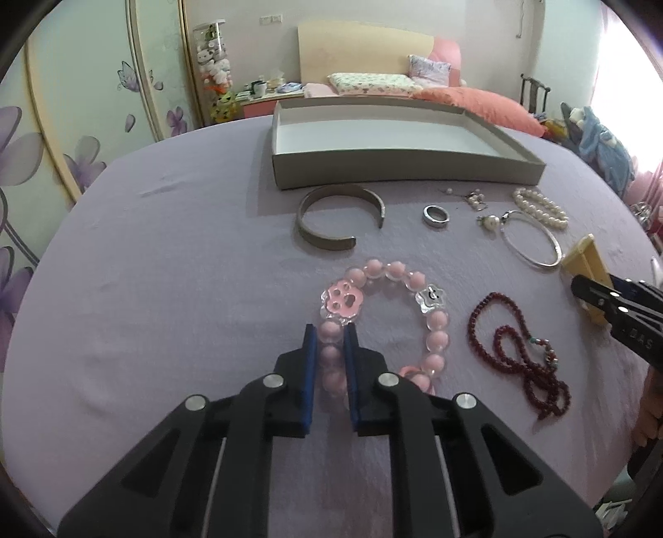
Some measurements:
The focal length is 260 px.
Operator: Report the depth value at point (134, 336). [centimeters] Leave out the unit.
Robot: 12.5
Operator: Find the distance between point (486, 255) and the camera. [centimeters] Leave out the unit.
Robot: 16.6
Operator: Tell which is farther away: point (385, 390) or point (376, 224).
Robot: point (376, 224)
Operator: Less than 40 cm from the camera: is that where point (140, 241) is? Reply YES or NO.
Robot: YES.
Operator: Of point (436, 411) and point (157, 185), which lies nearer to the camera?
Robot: point (436, 411)
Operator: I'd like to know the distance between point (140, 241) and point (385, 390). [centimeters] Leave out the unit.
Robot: 22.4
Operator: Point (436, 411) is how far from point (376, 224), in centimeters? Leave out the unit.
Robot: 14.3
